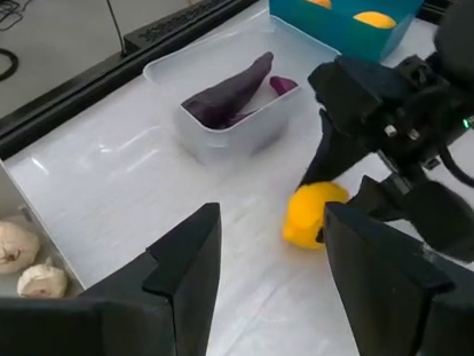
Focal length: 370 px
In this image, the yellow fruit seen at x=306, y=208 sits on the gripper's right.
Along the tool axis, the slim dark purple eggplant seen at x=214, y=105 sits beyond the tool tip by 0.277 m.
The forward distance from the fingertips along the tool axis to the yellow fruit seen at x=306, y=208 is 0.173 m.
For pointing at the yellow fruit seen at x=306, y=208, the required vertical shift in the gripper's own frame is down.
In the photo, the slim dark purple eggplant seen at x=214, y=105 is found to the left of the gripper.
